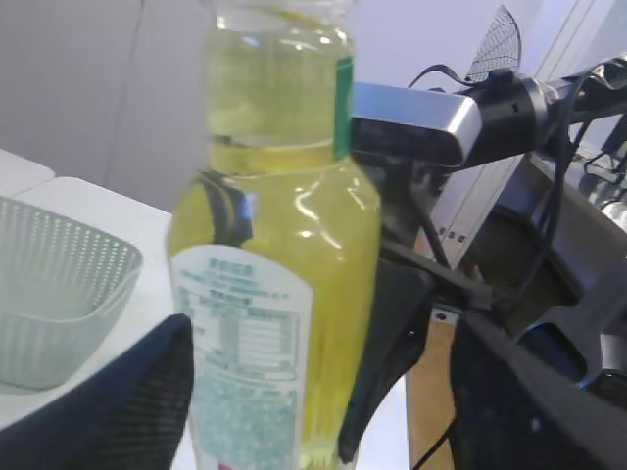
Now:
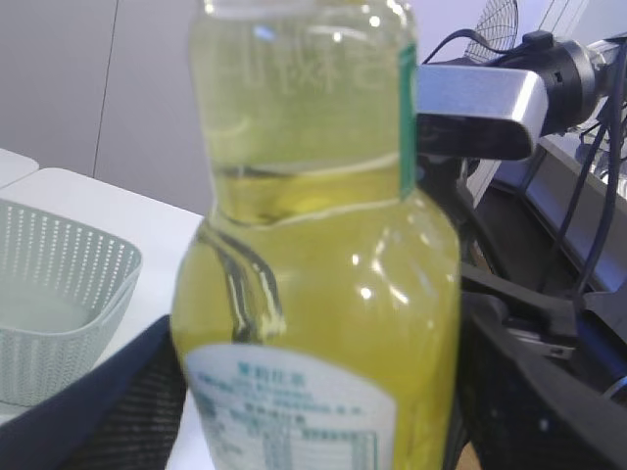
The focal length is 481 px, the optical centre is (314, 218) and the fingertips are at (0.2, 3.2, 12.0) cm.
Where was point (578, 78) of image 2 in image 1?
[532, 109]
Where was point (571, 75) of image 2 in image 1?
[526, 106]
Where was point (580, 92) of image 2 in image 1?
[533, 120]
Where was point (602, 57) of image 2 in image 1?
[555, 93]
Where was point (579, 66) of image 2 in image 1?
[534, 99]
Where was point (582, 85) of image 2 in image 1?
[535, 115]
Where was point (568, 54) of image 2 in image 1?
[525, 89]
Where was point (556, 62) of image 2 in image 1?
[514, 94]
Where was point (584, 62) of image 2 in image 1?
[538, 96]
